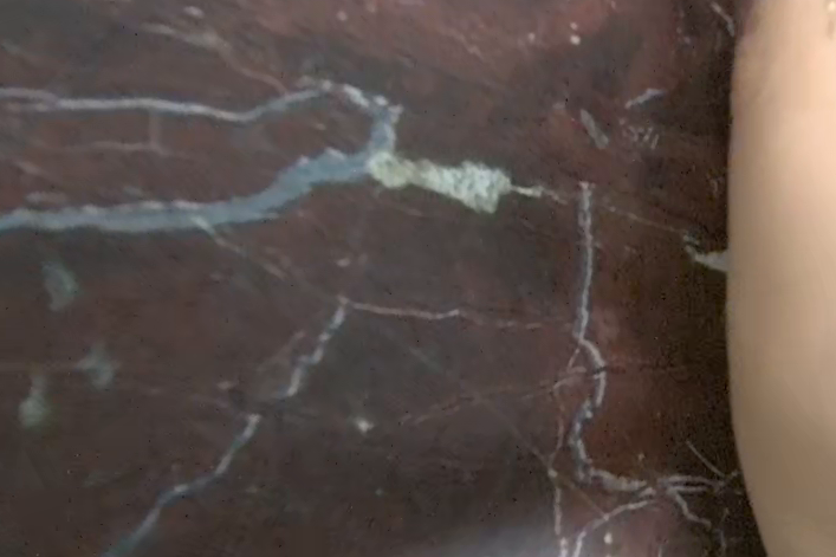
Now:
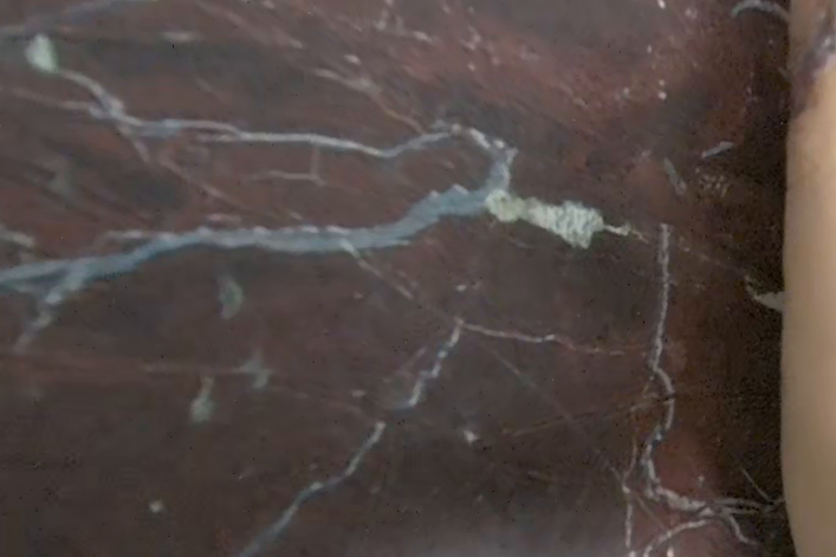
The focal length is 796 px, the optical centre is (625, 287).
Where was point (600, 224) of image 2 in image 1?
[507, 185]
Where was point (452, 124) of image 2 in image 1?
[321, 81]
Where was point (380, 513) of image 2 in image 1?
[260, 514]
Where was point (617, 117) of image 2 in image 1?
[522, 66]
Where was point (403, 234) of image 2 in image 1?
[269, 207]
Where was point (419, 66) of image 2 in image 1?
[277, 18]
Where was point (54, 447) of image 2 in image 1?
out of view
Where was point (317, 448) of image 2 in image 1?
[179, 447]
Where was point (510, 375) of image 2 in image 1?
[408, 356]
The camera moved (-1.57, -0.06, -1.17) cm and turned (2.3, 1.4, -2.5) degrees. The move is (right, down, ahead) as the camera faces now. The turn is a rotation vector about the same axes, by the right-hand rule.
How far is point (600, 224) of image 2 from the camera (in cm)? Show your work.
In image 1: (507, 185)
Lens distortion: small
Without the rotation = (507, 185) rotated by (-2.3, -1.4, 2.5) degrees = (491, 212)
Parallax in x = 491 − 600 = -109 px
Pixels from centre = 491 − 625 = -134 px
Depth = (focal length × move right − pixels from centre × move ahead) / parallax = (796 × (-1.57) − (-134) × (-1.17)) / (-109) = (-1249.72 − 156.78) / (-109) = -1406.5 / (-109) = 12.9 cm
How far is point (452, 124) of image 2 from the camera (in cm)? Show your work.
In image 1: (321, 81)
Lens distortion: small, but non-square pixels can throw off triangulation
Estimated depth ≈ 11.3 cm
